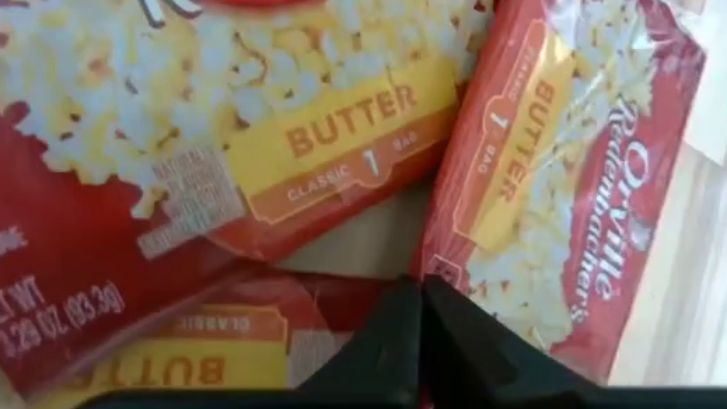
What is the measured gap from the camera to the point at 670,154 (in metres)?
0.16

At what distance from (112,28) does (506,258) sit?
0.11 m

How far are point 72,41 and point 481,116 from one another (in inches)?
3.58

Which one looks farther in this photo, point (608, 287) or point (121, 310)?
point (608, 287)

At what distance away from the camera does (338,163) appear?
0.358ft

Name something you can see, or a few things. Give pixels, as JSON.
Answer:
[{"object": "popcorn bag", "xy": [335, 315]}]

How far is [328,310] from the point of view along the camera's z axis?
0.373 feet

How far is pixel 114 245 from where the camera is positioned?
0.296ft

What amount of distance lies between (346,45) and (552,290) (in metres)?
0.09

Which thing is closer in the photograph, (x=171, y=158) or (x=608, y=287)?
(x=171, y=158)

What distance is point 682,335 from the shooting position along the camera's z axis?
0.641 feet

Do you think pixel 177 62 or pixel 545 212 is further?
pixel 545 212

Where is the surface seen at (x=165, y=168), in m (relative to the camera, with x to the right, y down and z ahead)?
(-0.040, -0.007, 0.093)

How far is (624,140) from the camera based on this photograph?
0.14 metres

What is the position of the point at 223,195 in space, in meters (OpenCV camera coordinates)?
(-0.030, -0.002, 0.098)

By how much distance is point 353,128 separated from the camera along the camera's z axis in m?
0.11

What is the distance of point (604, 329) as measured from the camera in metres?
0.15
